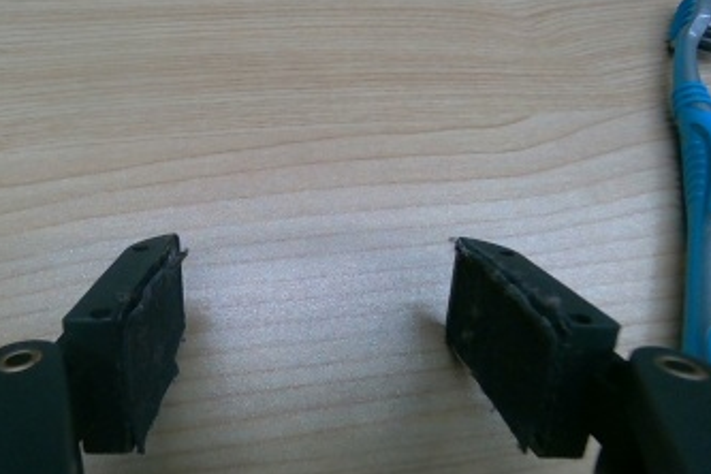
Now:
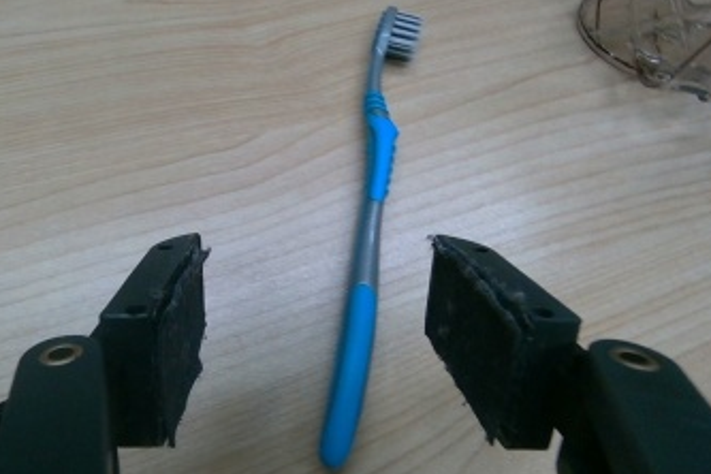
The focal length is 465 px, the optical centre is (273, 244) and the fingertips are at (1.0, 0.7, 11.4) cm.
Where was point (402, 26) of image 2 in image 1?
out of view
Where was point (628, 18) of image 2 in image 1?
out of view
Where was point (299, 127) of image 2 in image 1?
[580, 114]
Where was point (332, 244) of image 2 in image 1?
[638, 264]
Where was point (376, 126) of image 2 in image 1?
[706, 124]
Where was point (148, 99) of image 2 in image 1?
[390, 57]
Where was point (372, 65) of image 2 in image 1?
[682, 51]
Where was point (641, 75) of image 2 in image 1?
out of view
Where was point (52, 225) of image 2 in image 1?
[281, 179]
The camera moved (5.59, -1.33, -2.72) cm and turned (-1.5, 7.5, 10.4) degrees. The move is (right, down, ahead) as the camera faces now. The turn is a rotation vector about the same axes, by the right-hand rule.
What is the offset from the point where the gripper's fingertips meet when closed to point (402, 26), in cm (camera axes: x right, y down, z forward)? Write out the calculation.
Match in image 1: out of view, so can't triangulate
Estimated depth ≈ 19.4 cm
Right of the camera = (x − centre x) × depth ÷ focal length = (402 − 273) × 19.4 ÷ 465 = 5.4 cm
Down from the camera = (y − centre y) × depth ÷ focal length = (26 − 244) × 19.4 ÷ 465 = -9.1 cm
Offset = (right, down, depth) − fingertips = (5.4, -9.1, 19.4) − (1.0, 0.7, 11.4) = (4.4, -9.8, 8.0) cm
Between the fingers? no
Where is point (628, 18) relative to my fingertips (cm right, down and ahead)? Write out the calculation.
Match in image 1: out of view, so can't triangulate
Estimated depth ≈ 18.5 cm
Right of the camera ≈ 14.3 cm
Down from the camera ≈ -9.1 cm
Offset = (right, down, depth) − fingertips = (14.3, -9.1, 18.5) − (1.0, 0.7, 11.4) = (13.3, -9.8, 7.1) cm
Between the fingers? no
